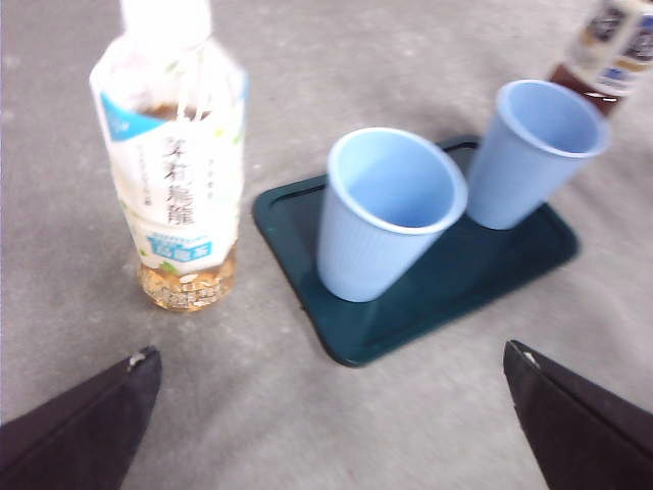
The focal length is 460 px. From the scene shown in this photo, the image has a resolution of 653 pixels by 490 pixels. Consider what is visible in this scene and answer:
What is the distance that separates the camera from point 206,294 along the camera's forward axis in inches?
12.03

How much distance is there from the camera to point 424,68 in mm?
551

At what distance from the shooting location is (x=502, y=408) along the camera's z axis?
33.0 centimetres

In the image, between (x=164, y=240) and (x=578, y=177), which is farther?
(x=578, y=177)

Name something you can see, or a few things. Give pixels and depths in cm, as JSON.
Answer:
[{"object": "jasmine bottle", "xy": [180, 164], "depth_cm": 20.2}]

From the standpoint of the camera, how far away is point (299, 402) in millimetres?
301

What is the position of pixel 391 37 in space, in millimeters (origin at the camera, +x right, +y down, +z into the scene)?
(70, -257, 573)

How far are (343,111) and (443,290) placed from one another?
216 millimetres

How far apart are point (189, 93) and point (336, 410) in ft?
0.70

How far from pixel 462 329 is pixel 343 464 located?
138 millimetres

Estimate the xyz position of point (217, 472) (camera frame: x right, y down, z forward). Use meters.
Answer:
(-0.067, 0.131, 0.269)

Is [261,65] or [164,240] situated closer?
[164,240]

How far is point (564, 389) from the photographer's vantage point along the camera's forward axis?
9.4 cm

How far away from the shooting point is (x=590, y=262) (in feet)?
1.41

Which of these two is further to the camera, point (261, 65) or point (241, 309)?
point (261, 65)

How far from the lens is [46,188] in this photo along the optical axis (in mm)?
350

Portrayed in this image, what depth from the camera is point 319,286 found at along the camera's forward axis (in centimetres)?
34.7

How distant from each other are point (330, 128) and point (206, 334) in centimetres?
24.2
